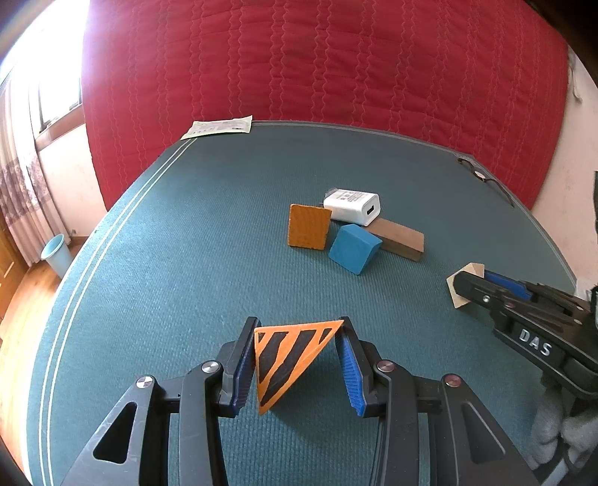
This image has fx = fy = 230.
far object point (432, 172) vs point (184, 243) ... Point (432, 172)
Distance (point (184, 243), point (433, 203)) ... 29 cm
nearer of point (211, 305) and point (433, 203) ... Point (211, 305)
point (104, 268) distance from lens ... 16 cm
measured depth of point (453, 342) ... 13 cm
